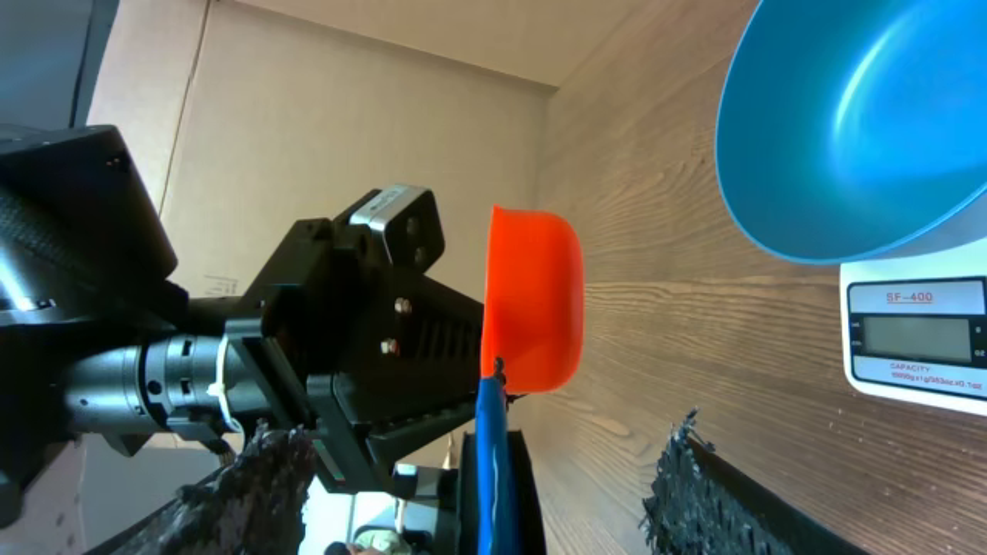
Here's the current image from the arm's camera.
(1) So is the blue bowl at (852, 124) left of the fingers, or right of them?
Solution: right
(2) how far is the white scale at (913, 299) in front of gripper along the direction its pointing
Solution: 15.5 cm
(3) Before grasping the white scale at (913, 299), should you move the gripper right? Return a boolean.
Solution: true
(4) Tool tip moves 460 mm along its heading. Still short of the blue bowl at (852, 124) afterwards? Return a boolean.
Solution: false
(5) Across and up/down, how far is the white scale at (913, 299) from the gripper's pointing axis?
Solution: right 21.5 cm and down 4.5 cm
